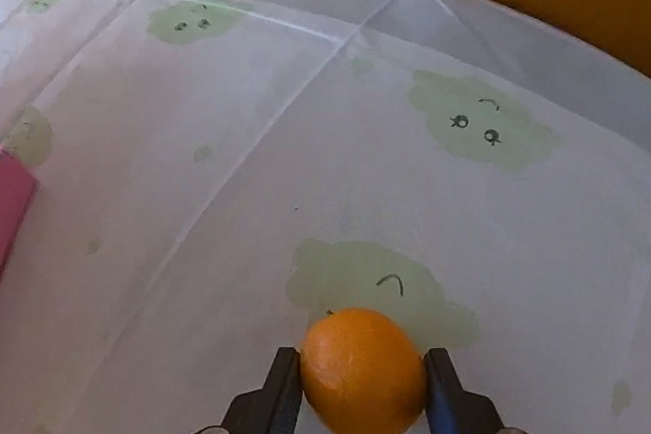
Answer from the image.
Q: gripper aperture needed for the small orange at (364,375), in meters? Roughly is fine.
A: 0.03 meters
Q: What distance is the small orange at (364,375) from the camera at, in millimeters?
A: 98 millimeters
